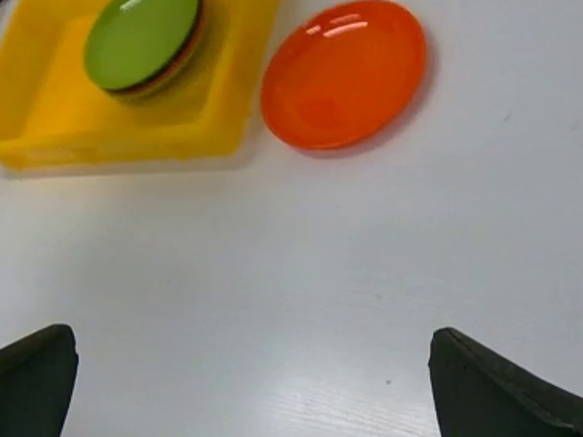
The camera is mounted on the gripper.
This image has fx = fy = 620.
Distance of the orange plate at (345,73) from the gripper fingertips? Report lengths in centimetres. About 42.9 cm.
